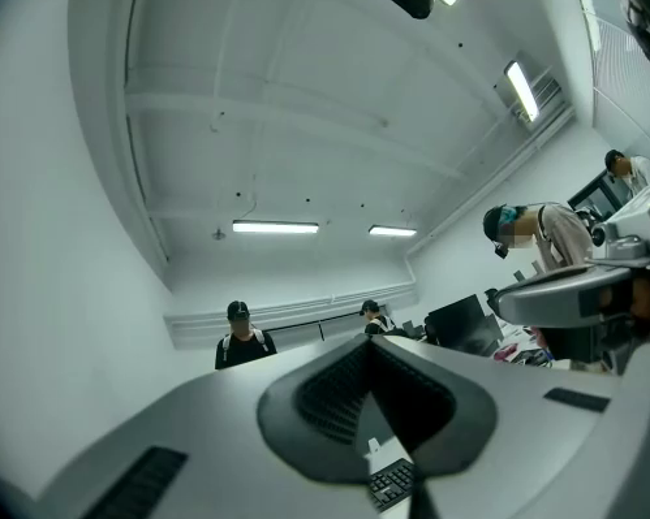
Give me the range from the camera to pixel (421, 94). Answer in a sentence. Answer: Along the camera's viewing axis, pixel (421, 94) is 1.746 meters out.
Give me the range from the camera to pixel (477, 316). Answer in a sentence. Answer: Along the camera's viewing axis, pixel (477, 316) is 1.028 meters out.
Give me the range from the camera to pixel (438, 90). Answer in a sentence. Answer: Along the camera's viewing axis, pixel (438, 90) is 1.681 meters out.
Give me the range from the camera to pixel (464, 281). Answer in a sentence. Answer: Along the camera's viewing axis, pixel (464, 281) is 3.293 meters out.
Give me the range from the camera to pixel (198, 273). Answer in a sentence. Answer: Along the camera's viewing axis, pixel (198, 273) is 3.165 meters out.
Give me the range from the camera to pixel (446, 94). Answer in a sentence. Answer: Along the camera's viewing axis, pixel (446, 94) is 1.719 meters out.
